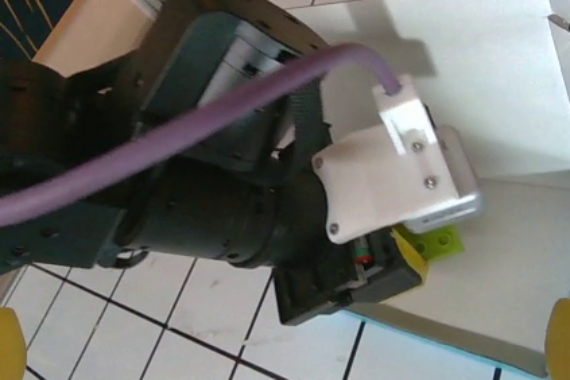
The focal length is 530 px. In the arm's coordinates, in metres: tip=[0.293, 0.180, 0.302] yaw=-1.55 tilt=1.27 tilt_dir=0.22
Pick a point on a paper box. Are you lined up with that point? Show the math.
Paper box: pixel (489, 51)
Where the gripper would land if lowered vertically: below the image
Gap right in the image ≈ 0.051 m
Gap up in the image ≈ 0.196 m
Image right, in the arm's axes = (cos(yaw), sin(yaw)) = (cos(-1.55), sin(-1.55)) = (0.021, -1.000)
Image up, in the arm's axes = (-sin(yaw), cos(yaw)) = (1.000, 0.021)
Move = gap right × image right + gap up × image up = 0.051 × (0.021, -1.000) + 0.196 × (1.000, 0.021) = (0.197, -0.047) m
Goal = tip + move = (0.293, 0.180) + (0.197, -0.047) = (0.490, 0.133) m
Length of the move = √(0.197² + (-0.047)²) = 0.203 m
Lined up (within 0.02 m)? 0.203 ≥ 0.02, so no
